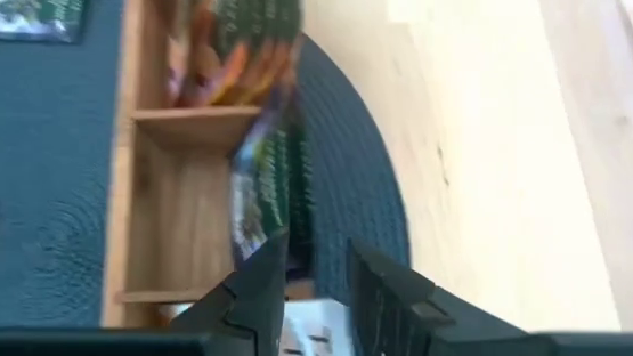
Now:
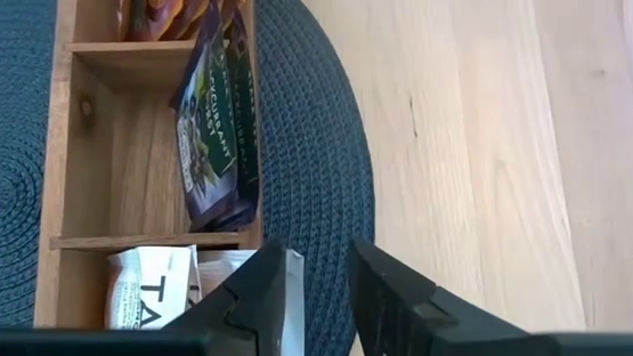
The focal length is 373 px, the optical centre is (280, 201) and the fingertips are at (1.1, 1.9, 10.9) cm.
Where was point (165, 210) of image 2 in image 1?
[212, 260]
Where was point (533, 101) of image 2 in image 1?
[560, 147]
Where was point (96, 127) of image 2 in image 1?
[150, 184]
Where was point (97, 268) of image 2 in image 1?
[151, 318]
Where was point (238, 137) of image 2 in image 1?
[292, 201]
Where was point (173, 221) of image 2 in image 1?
[220, 272]
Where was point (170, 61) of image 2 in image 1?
[223, 124]
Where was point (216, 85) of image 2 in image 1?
[274, 155]
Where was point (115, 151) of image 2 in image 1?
[164, 204]
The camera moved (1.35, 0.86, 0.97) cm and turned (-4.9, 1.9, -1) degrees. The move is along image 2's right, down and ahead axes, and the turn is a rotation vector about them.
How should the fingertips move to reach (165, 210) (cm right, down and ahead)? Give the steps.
Match in image 1: (212, 260)
Lens distortion: small
Without the rotation = (212, 260) rotated by (4.9, -1.9, 1) degrees = (199, 227)
Shift in x = 199 - 165 = 34 px
Pixels from centre = 199 - 280 = -81 px
Depth = (focal length · move right - pixels from centre · move ahead) / shift = (373 · 1.35 - (-81) · 0.97) / 34 = (503.55 - (-78.57)) / 34 = 582.12 / 34 = 17.1 cm
Right of the camera = (x - centre x) · depth / focal length = (165 - 280) · 17.1 / 373 = -5.3 cm
Down from the camera = (y - centre y) · depth / focal length = (210 - 201) · 17.1 / 373 = 0.4 cm
From the fingertips = (right, down, depth) - fingertips = (-5.3, 0.4, 17.1) - (1.1, 1.9, 10.9) = (-6.4, -1.5, 6.2) cm
Between the fingers? no
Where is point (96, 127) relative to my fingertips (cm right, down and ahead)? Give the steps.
Match in image 1: (150, 184)
Lens distortion: small
Without the rotation = (150, 184) rotated by (4.9, -1.9, 1) degrees = (135, 149)
Shift in x = 135 - 96 = 39 px
Pixels from centre = 135 - 280 = -145 px
Depth = (focal length · move right - pixels from centre · move ahead) / shift = (373 · 1.35 - (-145) · 0.97) / 39 = (503.55 - (-140.65)) / 39 = 644.2 / 39 = 16.5 cm
Right of the camera = (x - centre x) · depth / focal length = (96 - 280) · 16.5 / 373 = -8.1 cm
Down from the camera = (y - centre y) · depth / focal length = (127 - 201) · 16.5 / 373 = -3.3 cm
From the fingertips = (right, down, depth) - fingertips = (-8.1, -3.3, 16.5) - (1.1, 1.9, 10.9) = (-9.2, -5.2, 5.6) cm
Between the fingers? no
